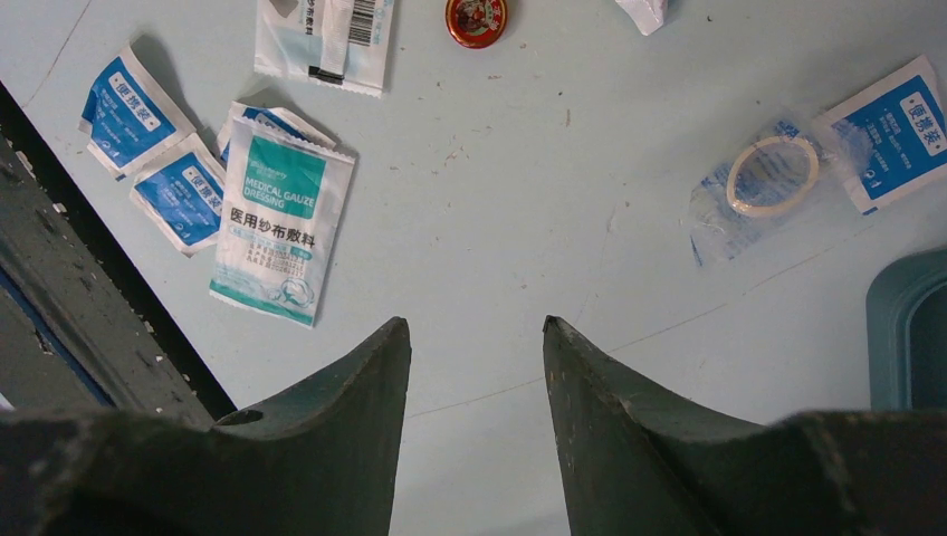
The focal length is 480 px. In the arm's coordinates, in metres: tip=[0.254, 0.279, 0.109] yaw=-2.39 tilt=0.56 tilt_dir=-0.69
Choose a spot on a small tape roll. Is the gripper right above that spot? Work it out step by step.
Small tape roll: pixel (751, 211)
Going straight down, the gripper lands at: (493, 242)
Error right in the picture ≈ 0.112 m
Error up in the picture ≈ 0.021 m
Picture right, in the arm's axes = (cos(yaw), sin(yaw)) = (cos(-2.39), sin(-2.39)) = (-0.731, -0.683)
Picture up, in the arm's axes = (-sin(yaw), cos(yaw)) = (0.683, -0.731)
Move = error right × picture right + error up × picture up = 0.112 × (-0.731, -0.683) + 0.021 × (0.683, -0.731) = (-0.068, -0.092) m
New position = tip + move = (0.254, 0.279) + (-0.068, -0.092) = (0.186, 0.187) m
Distance to move = √((-0.068)² + (-0.092)²) = 0.114 m
Lined up (within 0.02 m)? 0.114 ≥ 0.02, so no
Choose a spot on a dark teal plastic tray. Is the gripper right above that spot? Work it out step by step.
Dark teal plastic tray: pixel (909, 287)
Going straight down, the gripper lands at: (493, 242)
Error right in the picture ≈ 0.182 m
Error up in the picture ≈ -0.010 m
Picture right, in the arm's axes = (cos(yaw), sin(yaw)) = (cos(-2.39), sin(-2.39)) = (-0.731, -0.683)
Picture up, in the arm's axes = (-sin(yaw), cos(yaw)) = (0.683, -0.731)
Move = error right × picture right + error up × picture up = 0.182 × (-0.731, -0.683) + (-0.010) × (0.683, -0.731) = (-0.140, -0.117) m
New position = tip + move = (0.254, 0.279) + (-0.140, -0.117) = (0.114, 0.162) m
Distance to move = √((-0.140)² + (-0.117)²) = 0.182 m
Lined up (within 0.02 m)? 0.182 ≥ 0.02, so no
